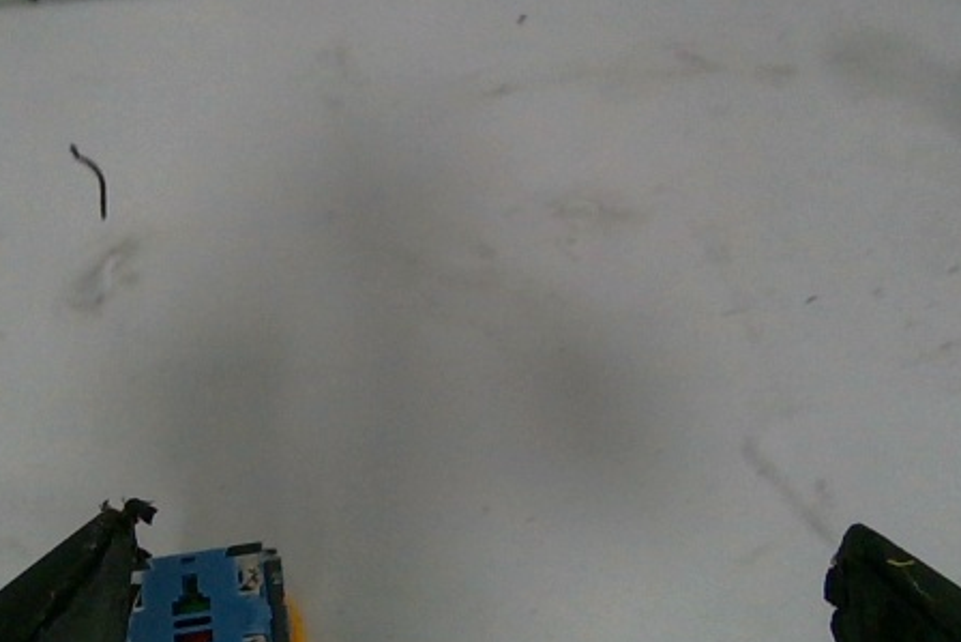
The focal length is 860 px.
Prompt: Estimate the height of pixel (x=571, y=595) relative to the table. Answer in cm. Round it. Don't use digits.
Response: zero centimetres

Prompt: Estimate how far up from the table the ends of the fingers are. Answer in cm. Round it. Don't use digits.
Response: sixteen centimetres

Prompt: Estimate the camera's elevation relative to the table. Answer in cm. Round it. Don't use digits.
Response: twenty-six centimetres

